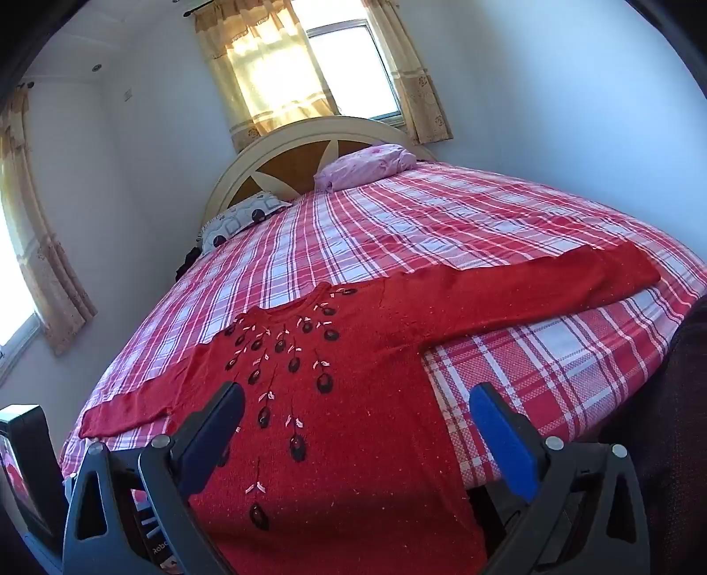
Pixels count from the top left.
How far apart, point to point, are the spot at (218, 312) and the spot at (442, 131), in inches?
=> 76.2
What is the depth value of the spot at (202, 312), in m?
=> 0.641
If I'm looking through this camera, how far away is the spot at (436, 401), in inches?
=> 9.2
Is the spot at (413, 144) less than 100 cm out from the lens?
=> No
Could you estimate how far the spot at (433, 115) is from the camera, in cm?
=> 158.0
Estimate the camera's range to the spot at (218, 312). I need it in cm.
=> 60.1
